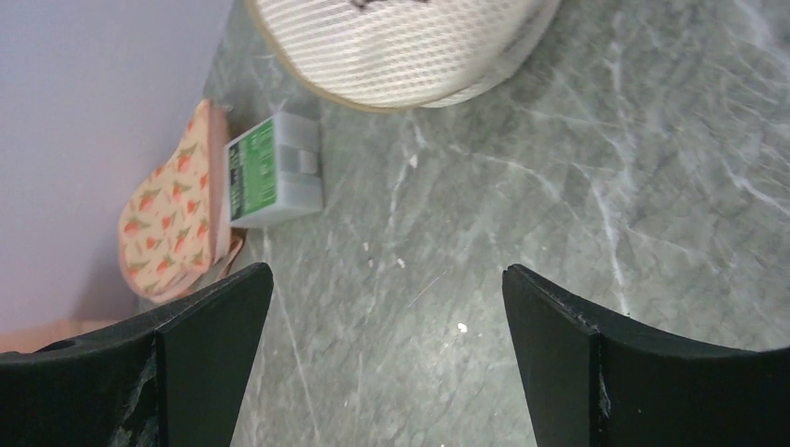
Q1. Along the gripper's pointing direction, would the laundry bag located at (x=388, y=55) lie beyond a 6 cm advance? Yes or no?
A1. yes

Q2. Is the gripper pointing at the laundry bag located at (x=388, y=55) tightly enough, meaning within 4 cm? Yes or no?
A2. yes

